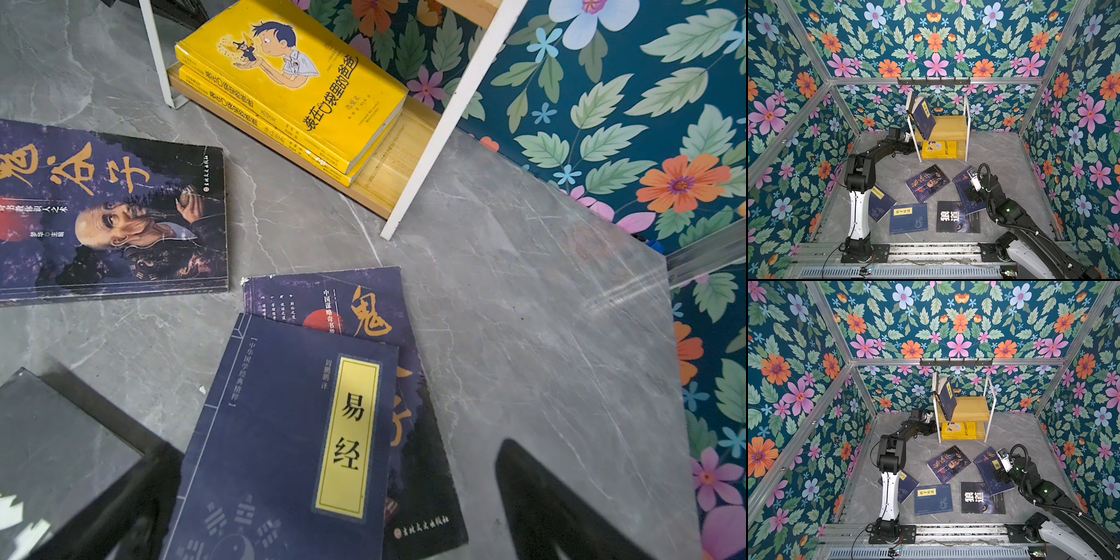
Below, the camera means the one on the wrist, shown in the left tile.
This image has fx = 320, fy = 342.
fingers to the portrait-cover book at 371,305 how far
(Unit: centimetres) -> approx. 20.4 centimetres
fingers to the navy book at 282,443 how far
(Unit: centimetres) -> approx. 13.5 centimetres
